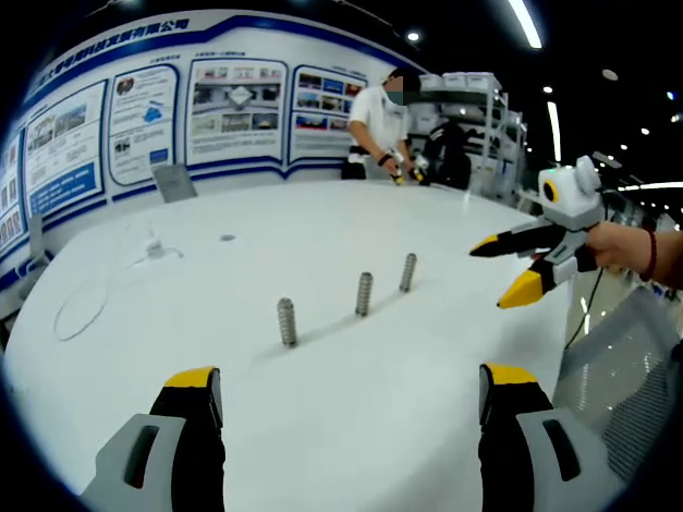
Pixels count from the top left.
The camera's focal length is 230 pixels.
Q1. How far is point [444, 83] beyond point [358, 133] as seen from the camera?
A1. Approximately 57 cm

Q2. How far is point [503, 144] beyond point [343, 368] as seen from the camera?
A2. Approximately 219 cm

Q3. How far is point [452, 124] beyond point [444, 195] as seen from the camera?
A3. Approximately 75 cm

